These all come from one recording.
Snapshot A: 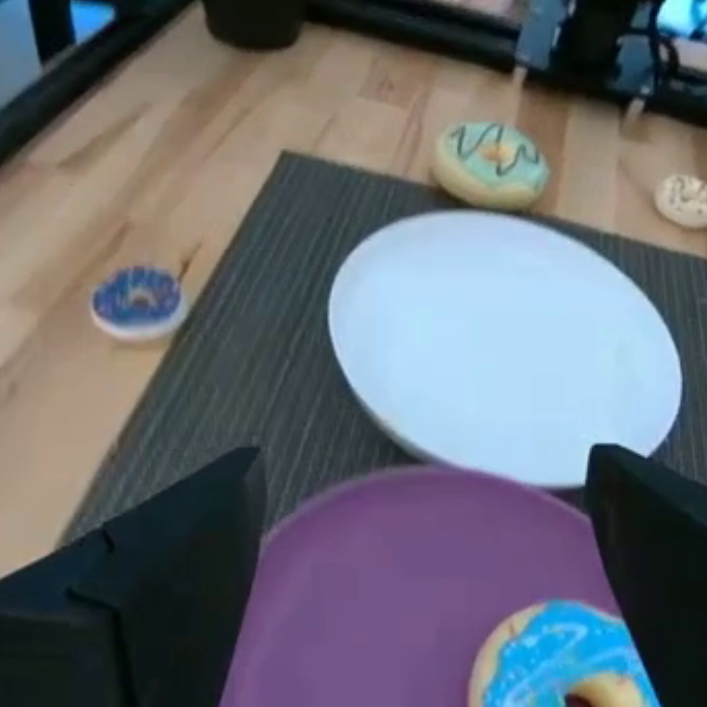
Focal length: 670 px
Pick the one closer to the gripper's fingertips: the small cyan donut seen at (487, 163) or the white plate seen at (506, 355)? white plate
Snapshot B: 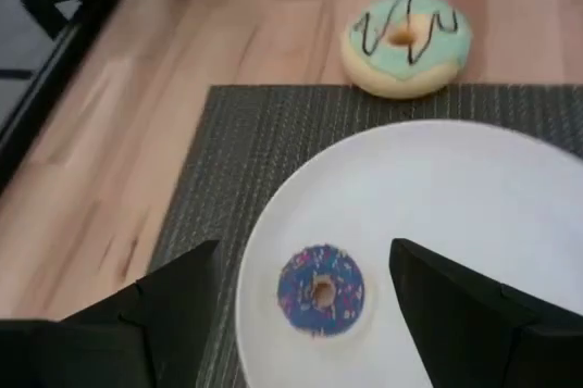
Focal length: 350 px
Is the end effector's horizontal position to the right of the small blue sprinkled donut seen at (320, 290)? No
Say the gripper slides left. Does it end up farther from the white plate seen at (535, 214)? Yes
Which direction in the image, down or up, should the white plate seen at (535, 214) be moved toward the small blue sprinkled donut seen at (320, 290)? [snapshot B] down
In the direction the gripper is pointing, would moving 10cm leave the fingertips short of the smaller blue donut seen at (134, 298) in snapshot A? Yes
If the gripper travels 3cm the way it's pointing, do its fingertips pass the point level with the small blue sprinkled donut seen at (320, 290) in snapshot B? No
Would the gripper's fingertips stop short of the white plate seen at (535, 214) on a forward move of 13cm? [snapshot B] No
